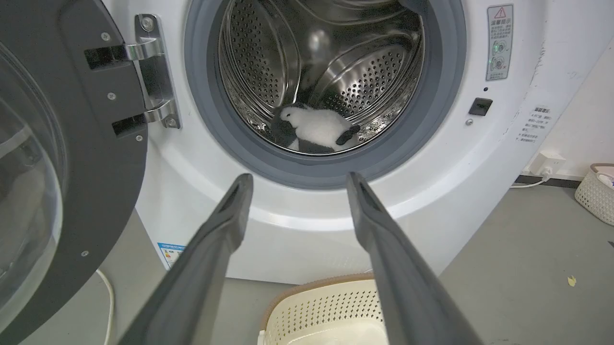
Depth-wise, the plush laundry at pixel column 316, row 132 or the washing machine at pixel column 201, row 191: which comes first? The nearer to the camera, of the plush laundry at pixel column 316, row 132 and the washing machine at pixel column 201, row 191, is the washing machine.
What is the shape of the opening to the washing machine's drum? The opening to the drum is round.
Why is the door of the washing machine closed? The door of the washing machine is not closed; it is standing open on the left.
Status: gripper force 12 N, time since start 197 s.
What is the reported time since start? The reported time since start is 197 s.
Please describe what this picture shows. The picture shows an open white front-loading washing machine with a black and white item inside its metal drum, a cream basket on the grey floor below, and two gripper fingers in the foreground.
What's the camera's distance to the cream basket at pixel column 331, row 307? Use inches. The cream basket at pixel column 331, row 307 lies at roughly 18.5 in from the camera.
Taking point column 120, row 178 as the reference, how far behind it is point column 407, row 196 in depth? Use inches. The additional distance from the camera to point column 407, row 196, beyond point column 120, row 178, is 3.9 in.
